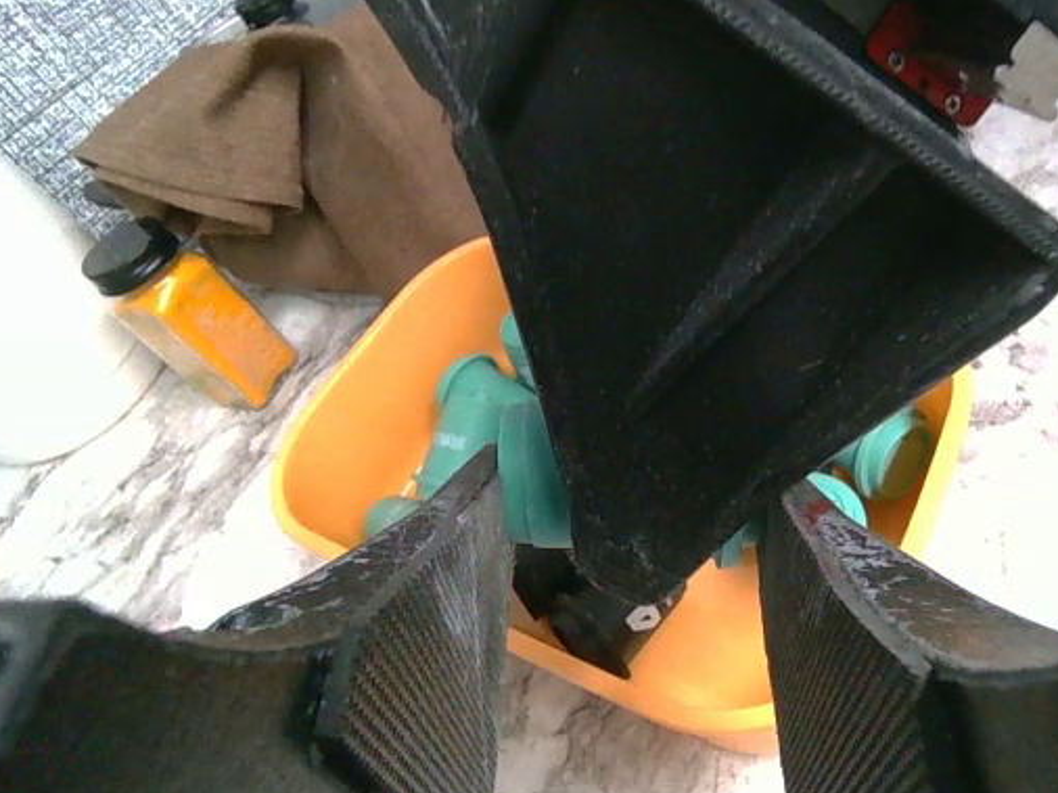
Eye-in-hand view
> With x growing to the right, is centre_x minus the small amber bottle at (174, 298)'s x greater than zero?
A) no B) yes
B
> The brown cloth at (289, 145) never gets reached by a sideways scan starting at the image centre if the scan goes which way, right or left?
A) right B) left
A
